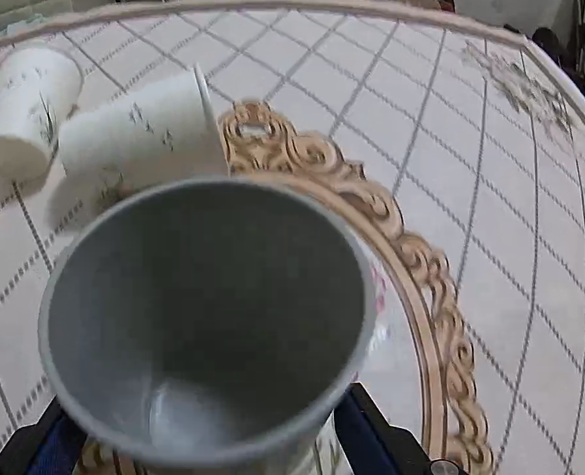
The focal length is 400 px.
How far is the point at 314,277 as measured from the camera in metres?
0.11

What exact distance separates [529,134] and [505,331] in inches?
8.93

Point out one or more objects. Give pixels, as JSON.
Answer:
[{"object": "grey mug", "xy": [205, 322]}]

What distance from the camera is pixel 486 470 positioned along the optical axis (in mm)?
166

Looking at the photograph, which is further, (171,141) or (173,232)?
(171,141)

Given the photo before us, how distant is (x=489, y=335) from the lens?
21.1cm

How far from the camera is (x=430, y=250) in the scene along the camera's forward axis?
9.39 inches

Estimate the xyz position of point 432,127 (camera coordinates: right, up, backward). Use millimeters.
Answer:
(118, 92, -312)

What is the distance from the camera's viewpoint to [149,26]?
37.4 centimetres

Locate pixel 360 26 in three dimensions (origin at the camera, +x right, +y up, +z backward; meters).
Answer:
(0.088, 0.241, -0.412)

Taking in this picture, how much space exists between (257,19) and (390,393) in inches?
15.21

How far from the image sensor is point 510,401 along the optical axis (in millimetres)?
189

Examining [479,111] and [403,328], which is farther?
[479,111]

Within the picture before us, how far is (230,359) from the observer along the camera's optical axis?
0.452 ft

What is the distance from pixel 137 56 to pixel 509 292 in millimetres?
364

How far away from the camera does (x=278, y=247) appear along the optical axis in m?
0.12

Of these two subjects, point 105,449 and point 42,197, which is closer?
point 105,449

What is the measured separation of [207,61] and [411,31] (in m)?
0.26
